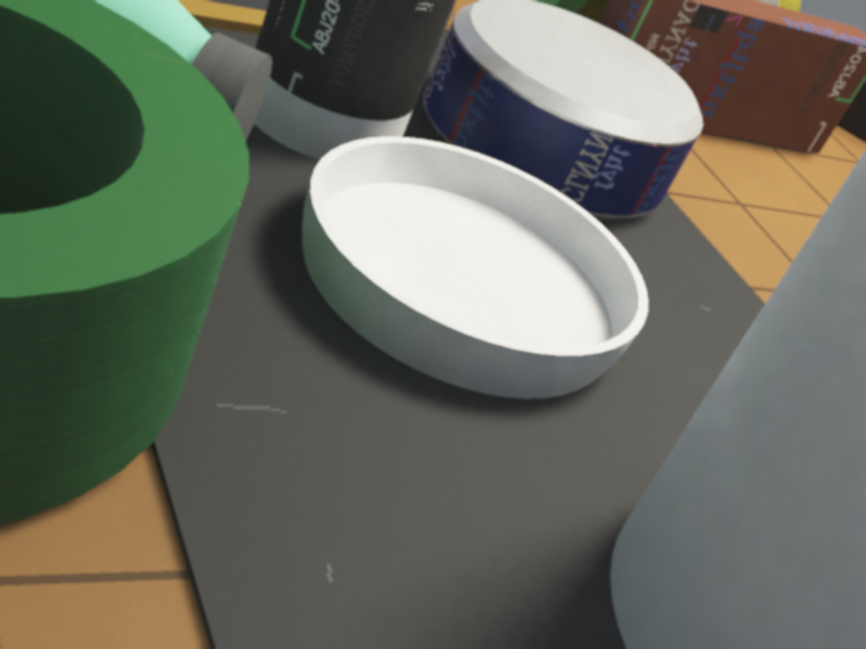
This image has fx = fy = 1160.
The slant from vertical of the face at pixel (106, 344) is 0°.
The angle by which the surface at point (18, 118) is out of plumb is 0°.
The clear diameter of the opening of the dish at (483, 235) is 3.3in.
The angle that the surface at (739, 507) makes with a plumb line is 0°.
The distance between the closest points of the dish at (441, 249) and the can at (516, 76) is 0.5in.
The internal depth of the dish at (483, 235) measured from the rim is 0.5in.
